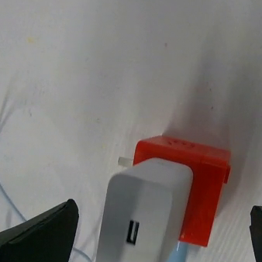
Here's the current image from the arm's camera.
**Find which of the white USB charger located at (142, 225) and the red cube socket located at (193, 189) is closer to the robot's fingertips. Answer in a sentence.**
Between the white USB charger located at (142, 225) and the red cube socket located at (193, 189), the end effector is closest to the white USB charger.

